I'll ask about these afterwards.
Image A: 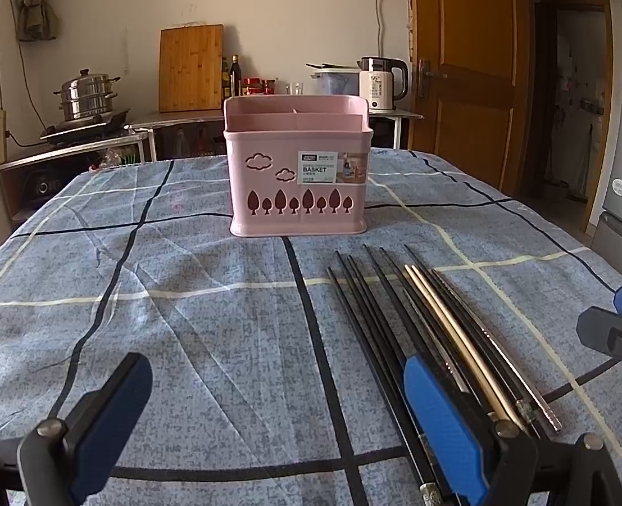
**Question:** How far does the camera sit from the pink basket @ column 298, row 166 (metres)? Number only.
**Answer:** 0.333

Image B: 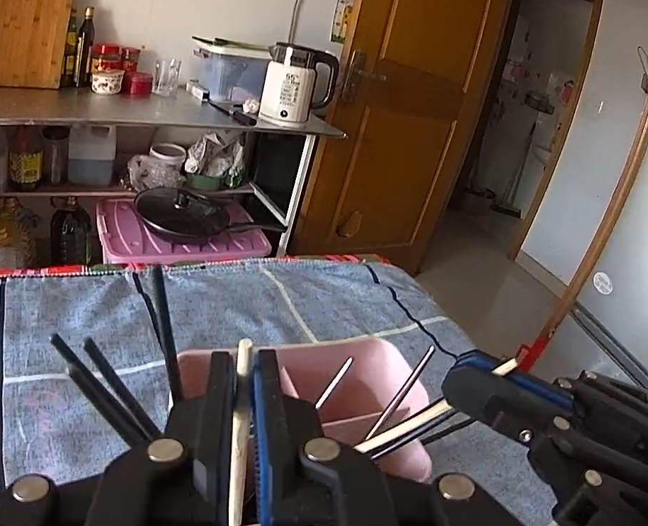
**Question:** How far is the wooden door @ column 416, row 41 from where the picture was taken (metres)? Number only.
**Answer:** 1.417

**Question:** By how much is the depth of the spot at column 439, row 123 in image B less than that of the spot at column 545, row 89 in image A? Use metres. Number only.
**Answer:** 0.757

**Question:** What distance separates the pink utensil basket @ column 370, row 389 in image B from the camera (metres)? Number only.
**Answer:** 0.291

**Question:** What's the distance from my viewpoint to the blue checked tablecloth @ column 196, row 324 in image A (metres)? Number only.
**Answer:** 0.230

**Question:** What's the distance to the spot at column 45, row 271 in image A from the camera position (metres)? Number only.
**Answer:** 0.278

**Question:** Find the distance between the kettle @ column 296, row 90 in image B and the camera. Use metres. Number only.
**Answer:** 1.171

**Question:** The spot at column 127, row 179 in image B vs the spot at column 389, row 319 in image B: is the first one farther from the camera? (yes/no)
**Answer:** yes

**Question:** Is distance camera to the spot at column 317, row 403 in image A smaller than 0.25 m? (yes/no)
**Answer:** yes

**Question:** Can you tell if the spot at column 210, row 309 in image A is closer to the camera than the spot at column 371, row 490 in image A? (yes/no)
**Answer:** no

